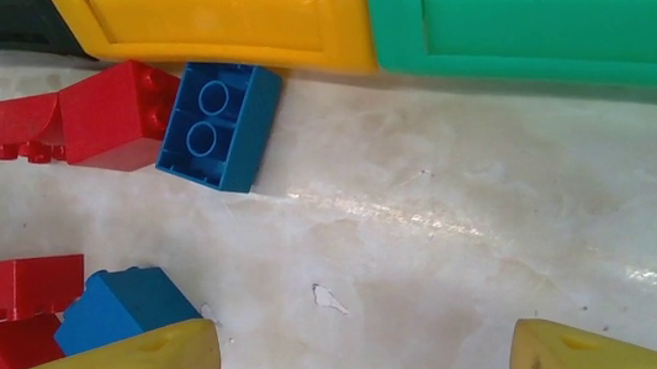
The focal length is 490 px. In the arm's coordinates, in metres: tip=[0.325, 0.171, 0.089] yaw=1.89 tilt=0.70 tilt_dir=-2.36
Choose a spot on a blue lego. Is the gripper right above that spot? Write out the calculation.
Blue lego: at (218, 125)
Spot straight below the gripper: (444, 297)
Offset right in the picture ≈ -0.080 m
Offset up in the picture ≈ 0.063 m
Picture right, in the arm's axes = (cos(yaw), sin(yaw)) = (cos(1.89), sin(1.89)) = (-0.314, 0.949)
Picture up, in the arm's axes = (-sin(yaw), cos(yaw)) = (-0.949, -0.314)
Move = offset right × picture right + offset up × picture up = -0.080 × (-0.314, 0.949) + 0.063 × (-0.949, -0.314) = (-0.035, -0.096) m
Target = tip + move = (0.325, 0.171) + (-0.035, -0.096) = (0.290, 0.075) m
Length of the move = √((-0.035)² + (-0.096)²) = 0.102 m
Lined up (within 0.02 m)? 0.102 ≥ 0.02, so no
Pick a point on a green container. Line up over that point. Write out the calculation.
Green container: at (560, 32)
Spot straight below the gripper: (444, 297)
Offset right in the picture ≈ 0.041 m
Offset up in the picture ≈ 0.072 m
Picture right, in the arm's axes = (cos(yaw), sin(yaw)) = (cos(1.89), sin(1.89)) = (-0.314, 0.949)
Picture up, in the arm's axes = (-sin(yaw), cos(yaw)) = (-0.949, -0.314)
Move = offset right × picture right + offset up × picture up = 0.041 × (-0.314, 0.949) + 0.072 × (-0.949, -0.314) = (-0.081, 0.016) m
Target = tip + move = (0.325, 0.171) + (-0.081, 0.016) = (0.244, 0.187) m
Length of the move = √((-0.081)² + 0.016²) = 0.083 m
Lined up before the move (within 0.02 m)? 0.083 ≥ 0.02, so no
